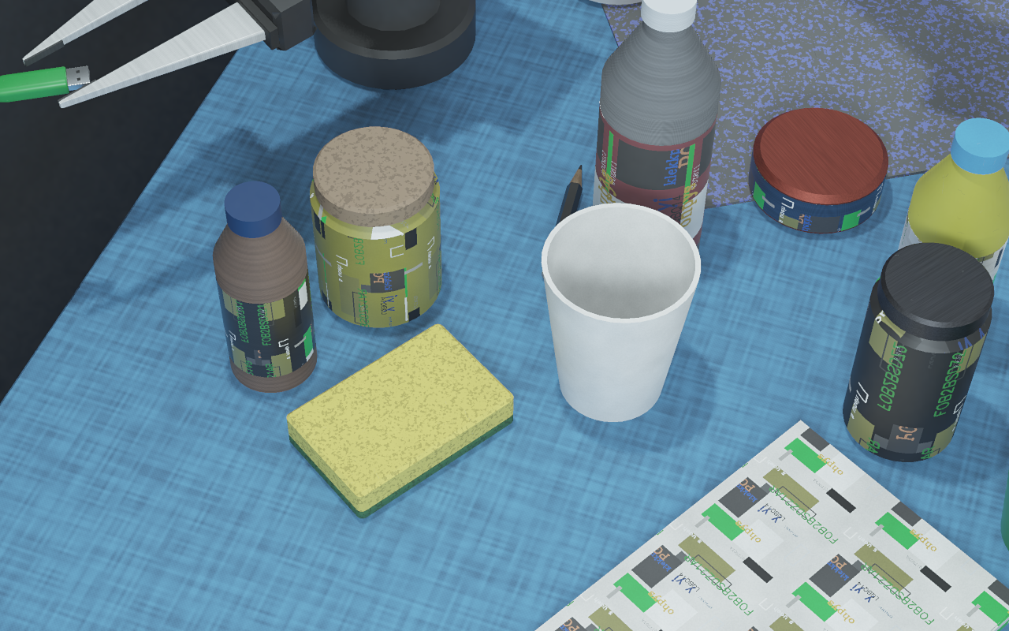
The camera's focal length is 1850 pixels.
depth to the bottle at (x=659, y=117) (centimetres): 103.5
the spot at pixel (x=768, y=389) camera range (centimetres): 109.1
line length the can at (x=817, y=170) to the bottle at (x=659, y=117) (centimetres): 16.3
